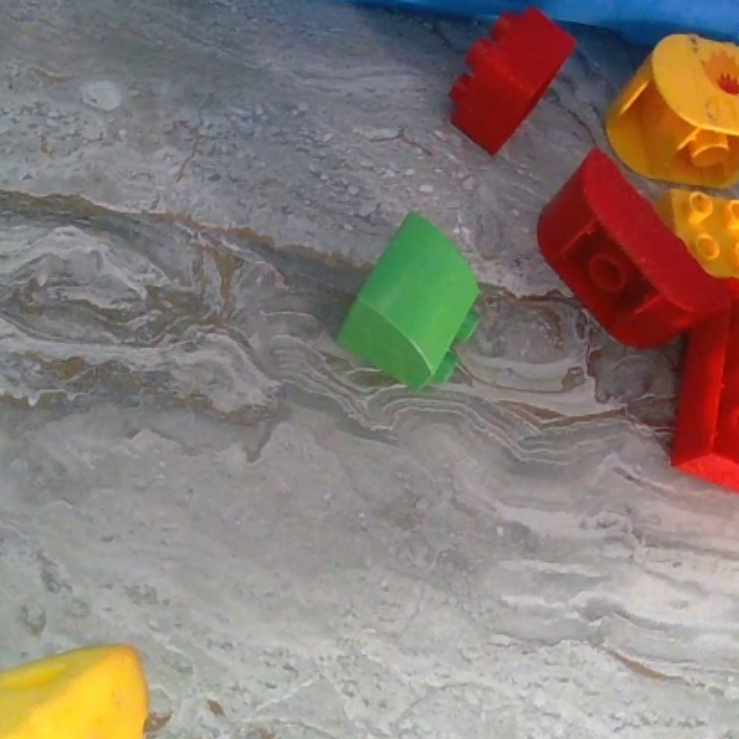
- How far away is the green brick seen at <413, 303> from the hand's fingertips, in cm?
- 11.3cm.
